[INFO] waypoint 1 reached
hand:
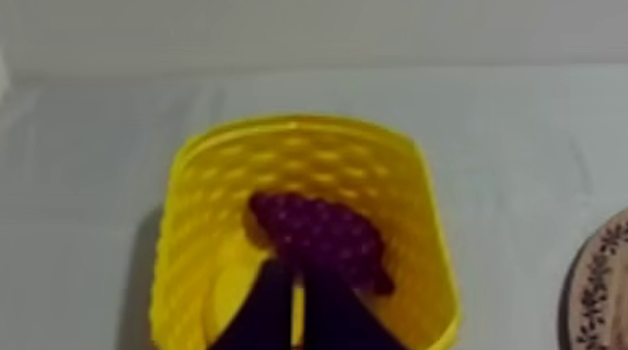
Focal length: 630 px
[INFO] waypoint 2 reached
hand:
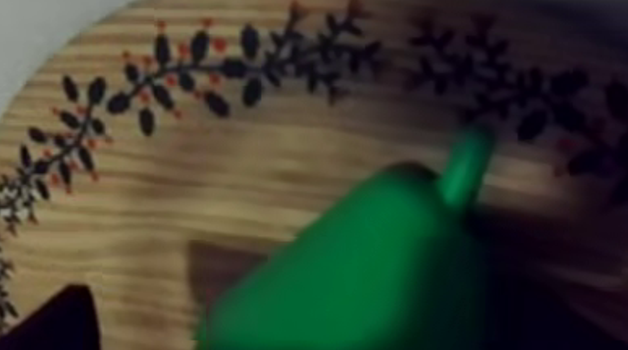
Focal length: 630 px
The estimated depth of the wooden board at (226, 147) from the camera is 16 cm.
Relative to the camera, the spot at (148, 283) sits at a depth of 20 cm.
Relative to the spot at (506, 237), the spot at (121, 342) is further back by 7 cm.
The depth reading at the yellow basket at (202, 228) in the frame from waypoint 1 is 49 cm.
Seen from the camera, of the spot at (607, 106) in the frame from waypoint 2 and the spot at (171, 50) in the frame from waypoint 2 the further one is the spot at (171, 50) in the frame from waypoint 2.
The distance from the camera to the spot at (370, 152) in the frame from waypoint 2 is 15 cm.
